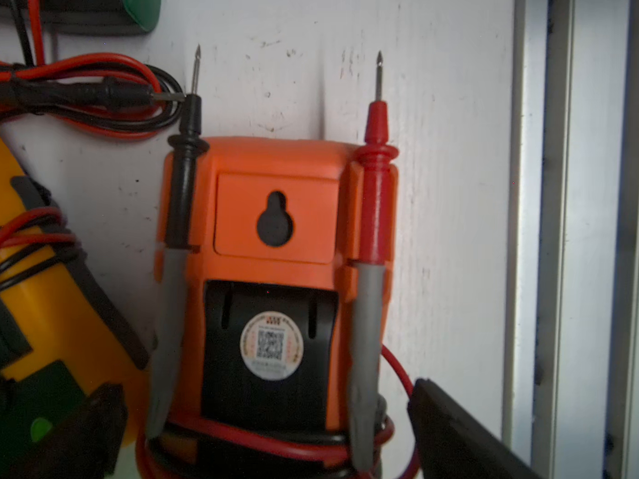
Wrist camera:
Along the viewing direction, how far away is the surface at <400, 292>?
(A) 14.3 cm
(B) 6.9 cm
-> A
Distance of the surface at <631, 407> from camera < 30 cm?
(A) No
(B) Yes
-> B
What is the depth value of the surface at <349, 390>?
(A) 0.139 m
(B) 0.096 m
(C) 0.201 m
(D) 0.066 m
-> B
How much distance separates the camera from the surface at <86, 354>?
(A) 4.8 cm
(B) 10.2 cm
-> B
